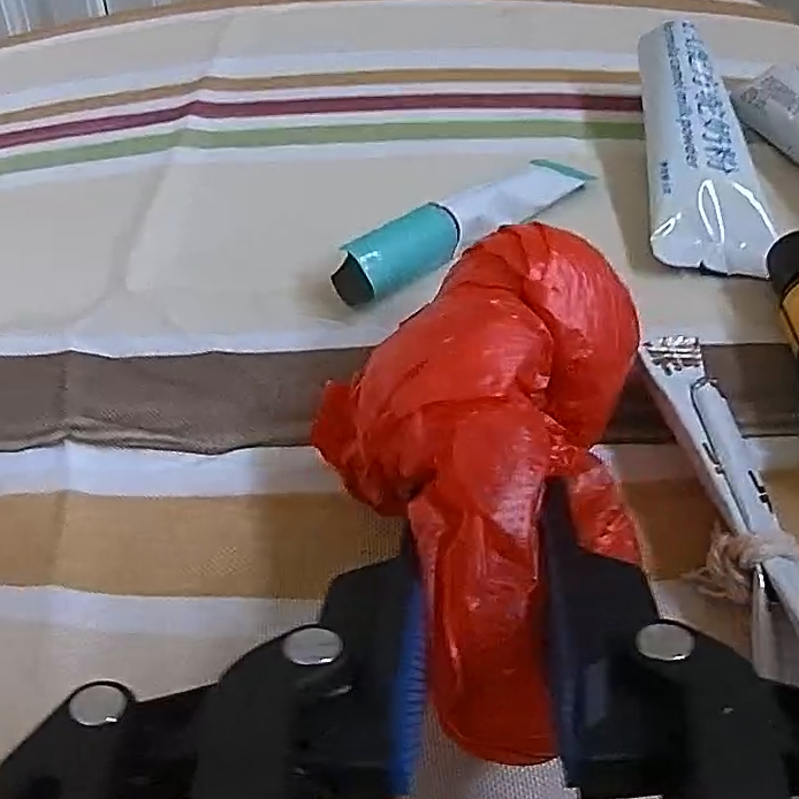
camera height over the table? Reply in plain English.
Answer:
The lens's height over the table is 13.0 centimetres.
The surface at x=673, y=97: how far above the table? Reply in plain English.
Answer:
Relative to the table, the height of the surface at x=673, y=97 is 2.2 centimetres.
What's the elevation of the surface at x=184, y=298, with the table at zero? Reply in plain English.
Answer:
The surface at x=184, y=298 is 0.0 centimetres above the table.
